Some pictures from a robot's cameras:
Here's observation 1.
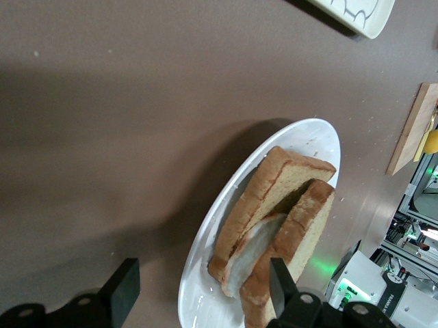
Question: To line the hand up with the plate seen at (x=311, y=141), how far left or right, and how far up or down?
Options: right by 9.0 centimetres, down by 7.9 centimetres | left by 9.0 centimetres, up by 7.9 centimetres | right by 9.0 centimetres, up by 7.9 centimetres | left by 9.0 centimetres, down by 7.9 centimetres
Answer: right by 9.0 centimetres, up by 7.9 centimetres

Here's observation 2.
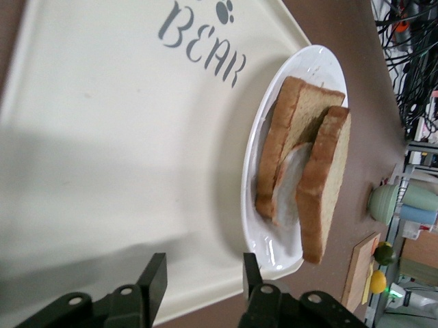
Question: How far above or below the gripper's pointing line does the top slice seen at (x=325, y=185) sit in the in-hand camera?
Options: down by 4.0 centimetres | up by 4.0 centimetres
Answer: up by 4.0 centimetres

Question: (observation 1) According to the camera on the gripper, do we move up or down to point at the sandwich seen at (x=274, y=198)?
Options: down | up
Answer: up

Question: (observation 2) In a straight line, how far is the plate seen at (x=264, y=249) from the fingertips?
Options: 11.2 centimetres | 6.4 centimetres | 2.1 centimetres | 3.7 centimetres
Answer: 11.2 centimetres

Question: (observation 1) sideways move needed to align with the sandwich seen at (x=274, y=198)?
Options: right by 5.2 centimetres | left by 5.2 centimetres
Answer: right by 5.2 centimetres

